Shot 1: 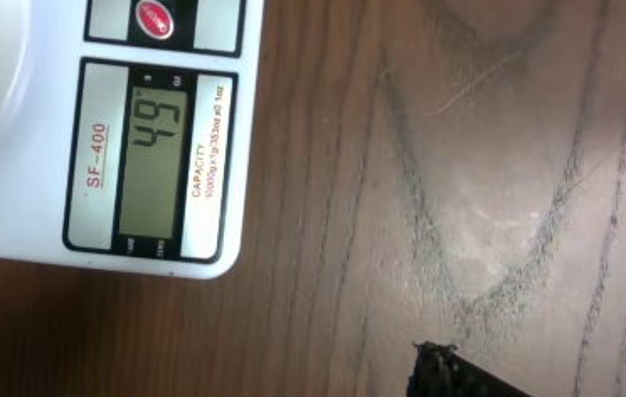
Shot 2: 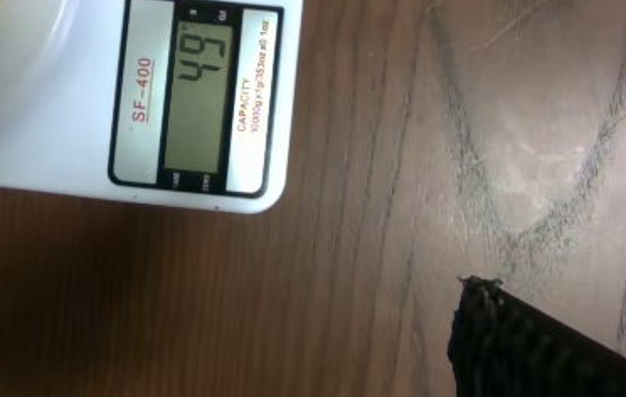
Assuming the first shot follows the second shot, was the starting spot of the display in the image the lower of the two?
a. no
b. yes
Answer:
a
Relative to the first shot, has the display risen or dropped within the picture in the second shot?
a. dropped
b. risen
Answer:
b
